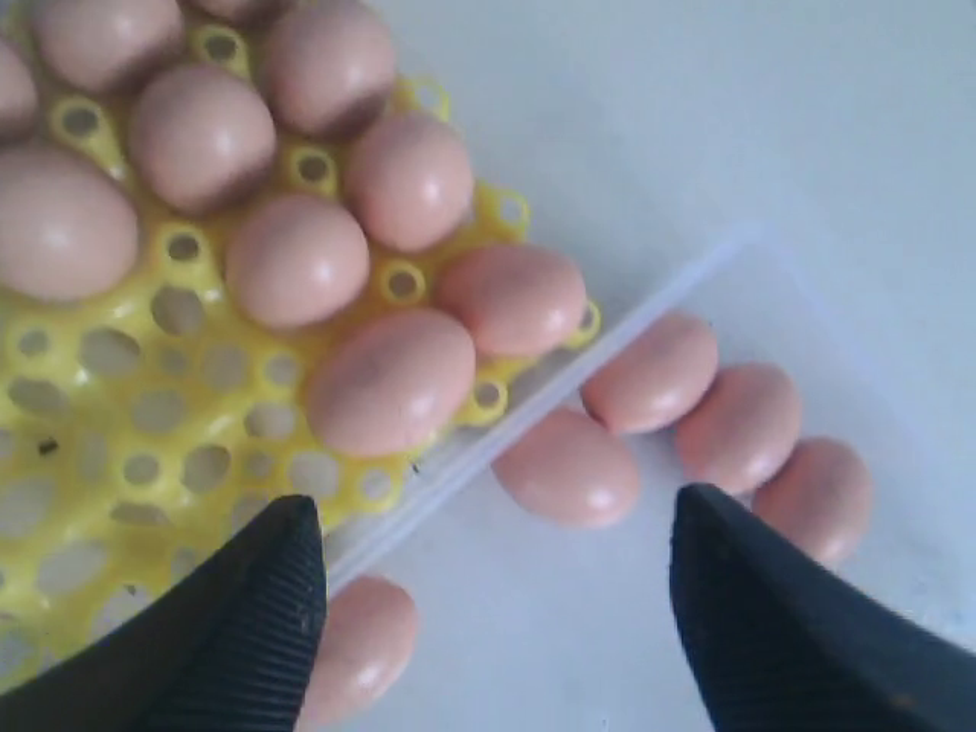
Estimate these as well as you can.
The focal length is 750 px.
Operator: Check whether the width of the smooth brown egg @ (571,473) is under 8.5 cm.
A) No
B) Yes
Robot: B)
